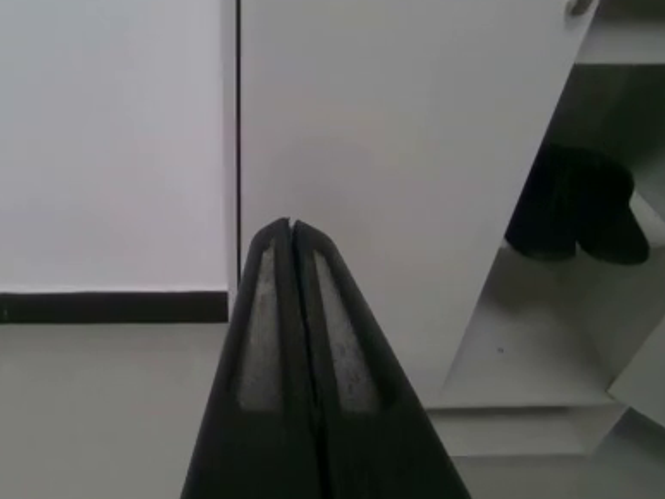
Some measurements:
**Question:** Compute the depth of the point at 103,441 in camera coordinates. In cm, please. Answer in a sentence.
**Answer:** Relative to the camera, the point at 103,441 sits at a depth of 69.1 cm.

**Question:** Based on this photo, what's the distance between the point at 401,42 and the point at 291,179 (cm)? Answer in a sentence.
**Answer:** The vector from the point at 401,42 to the point at 291,179 has a length of 11.6 cm.

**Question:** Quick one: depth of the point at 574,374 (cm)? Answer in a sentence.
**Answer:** The distance between the lens and the point at 574,374 is 72.3 cm.

